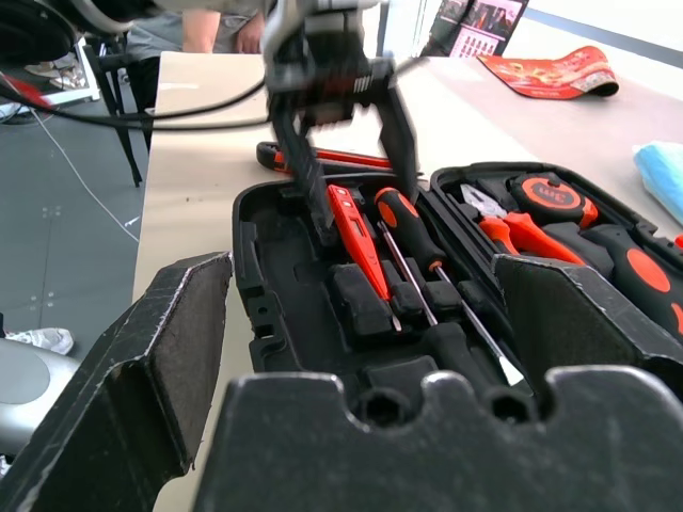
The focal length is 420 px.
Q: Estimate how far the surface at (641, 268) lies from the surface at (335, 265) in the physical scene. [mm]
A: 192 millimeters.
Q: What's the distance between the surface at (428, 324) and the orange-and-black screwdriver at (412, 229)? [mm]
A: 74 millimeters.
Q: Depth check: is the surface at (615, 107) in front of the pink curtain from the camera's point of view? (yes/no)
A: No pink curtain visible.
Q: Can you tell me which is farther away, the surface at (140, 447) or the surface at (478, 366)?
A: The surface at (478, 366).
